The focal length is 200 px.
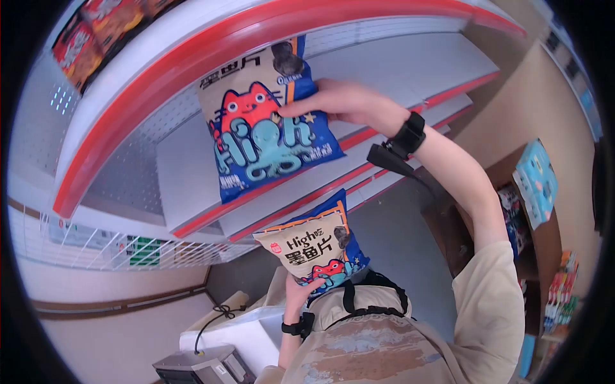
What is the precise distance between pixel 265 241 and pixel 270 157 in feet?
0.67

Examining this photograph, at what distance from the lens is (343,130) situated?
401 mm

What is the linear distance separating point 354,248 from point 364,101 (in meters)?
0.34

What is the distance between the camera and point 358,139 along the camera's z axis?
16.58 inches

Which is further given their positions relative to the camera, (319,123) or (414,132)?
(319,123)

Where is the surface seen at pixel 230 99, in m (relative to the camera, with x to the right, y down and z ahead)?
(-0.098, -0.110, 0.221)

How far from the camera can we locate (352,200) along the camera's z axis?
4.361 feet

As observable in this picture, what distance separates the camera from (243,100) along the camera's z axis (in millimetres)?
224

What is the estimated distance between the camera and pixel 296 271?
1.333 ft

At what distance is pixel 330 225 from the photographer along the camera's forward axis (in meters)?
0.40

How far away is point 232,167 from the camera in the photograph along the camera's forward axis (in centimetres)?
26.0

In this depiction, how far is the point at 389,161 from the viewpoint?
0.27m

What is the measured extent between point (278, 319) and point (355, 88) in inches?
24.99

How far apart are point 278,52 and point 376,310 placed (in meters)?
0.57

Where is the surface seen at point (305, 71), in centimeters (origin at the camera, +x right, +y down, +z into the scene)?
(-0.2, -16.0, 24.3)

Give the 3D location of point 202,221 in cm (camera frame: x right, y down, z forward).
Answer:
(-22.6, 7.6, 38.0)

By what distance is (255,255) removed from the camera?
4.794ft

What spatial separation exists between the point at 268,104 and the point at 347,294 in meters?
0.50

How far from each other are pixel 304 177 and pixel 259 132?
43.1 centimetres
